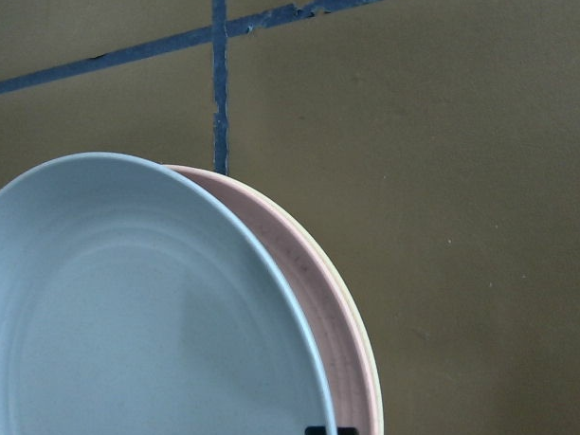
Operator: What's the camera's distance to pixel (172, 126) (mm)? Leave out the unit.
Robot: 261
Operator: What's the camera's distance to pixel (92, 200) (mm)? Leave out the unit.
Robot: 206
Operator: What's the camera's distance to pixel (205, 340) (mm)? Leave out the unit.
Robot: 192
